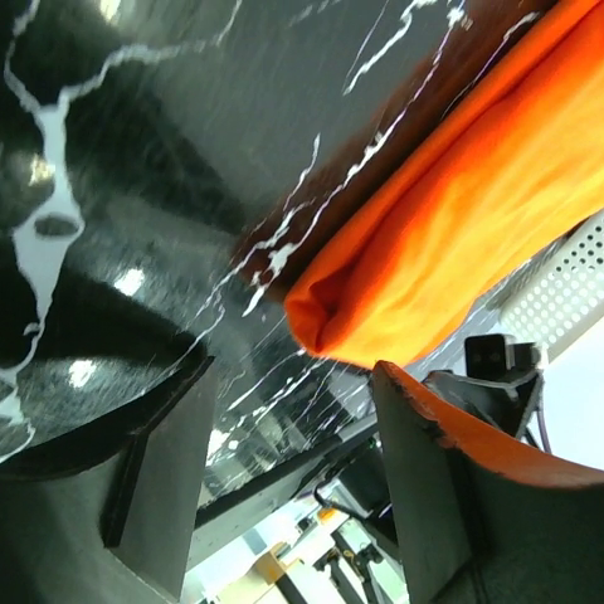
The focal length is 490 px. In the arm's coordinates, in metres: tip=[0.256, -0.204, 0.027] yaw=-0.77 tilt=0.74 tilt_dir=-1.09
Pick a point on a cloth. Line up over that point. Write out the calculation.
Cloth: pixel (541, 147)
Going straight down, the gripper lands at: (254, 326)
Error right in the picture ≈ 0.102 m
Error up in the picture ≈ 0.028 m
Picture right, in the arm's axes = (cos(yaw), sin(yaw)) = (cos(-0.77), sin(-0.77)) = (0.718, -0.696)
Picture up, in the arm's axes = (-sin(yaw), cos(yaw)) = (0.696, 0.718)
Move = error right × picture right + error up × picture up = 0.102 × (0.718, -0.696) + 0.028 × (0.696, 0.718) = (0.093, -0.051) m
Goal = tip + move = (0.256, -0.204) + (0.093, -0.051) = (0.349, -0.255) m
Distance to move = √(0.093² + (-0.051)²) = 0.106 m
Lined up before moving (within 0.02 m)? 0.106 ≥ 0.02, so no
